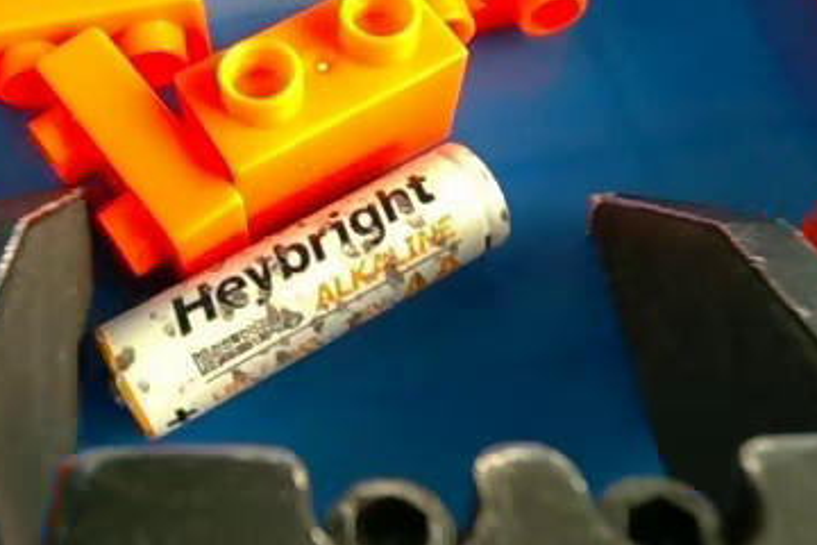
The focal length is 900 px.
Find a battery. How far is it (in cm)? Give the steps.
Pixel: (305, 253)
Edges: (117, 389), (498, 183)
Span in pixels = √((498 - 117)² + (389 - 183)²) = 433 px
Actual span ≈ 5.1 cm
Distance from the camera = focal length × actual span / span in pixels = 900 × 5.1 / 433 = 10.6 cm
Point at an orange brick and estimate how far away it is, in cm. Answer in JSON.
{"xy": [332, 85], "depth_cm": 10.2}
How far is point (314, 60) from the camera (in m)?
0.10
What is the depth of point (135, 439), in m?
0.10
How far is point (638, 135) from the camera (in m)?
0.12
